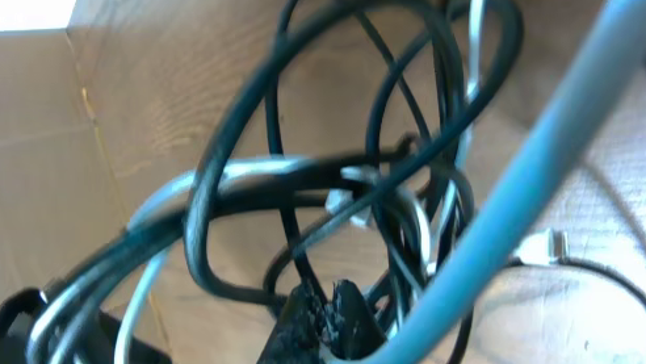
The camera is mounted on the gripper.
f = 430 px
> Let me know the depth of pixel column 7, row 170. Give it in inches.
31.6 in
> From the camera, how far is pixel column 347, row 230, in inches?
14.7 in
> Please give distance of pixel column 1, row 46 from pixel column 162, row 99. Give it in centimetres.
47.5 cm
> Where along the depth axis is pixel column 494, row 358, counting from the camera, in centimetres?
29.7 cm
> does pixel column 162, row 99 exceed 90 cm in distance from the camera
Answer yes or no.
No
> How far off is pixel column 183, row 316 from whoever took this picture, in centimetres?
81.0 cm
